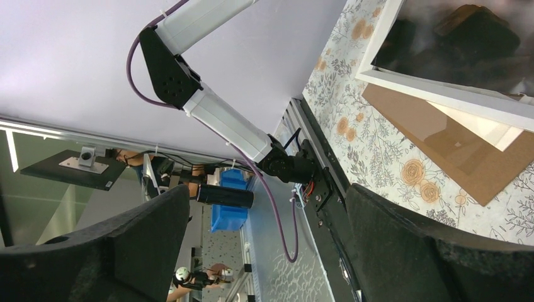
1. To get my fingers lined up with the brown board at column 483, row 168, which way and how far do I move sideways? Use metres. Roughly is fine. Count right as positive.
+0.25
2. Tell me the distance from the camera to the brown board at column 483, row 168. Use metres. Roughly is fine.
0.31
